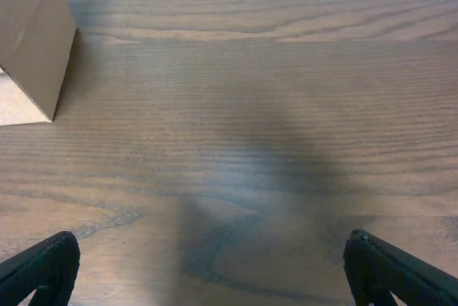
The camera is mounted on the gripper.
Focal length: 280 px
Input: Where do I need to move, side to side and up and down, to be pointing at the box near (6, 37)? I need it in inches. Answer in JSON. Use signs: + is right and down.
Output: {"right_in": -5.4, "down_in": -2.5}
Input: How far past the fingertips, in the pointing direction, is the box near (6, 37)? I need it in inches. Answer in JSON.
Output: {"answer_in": 5.0}
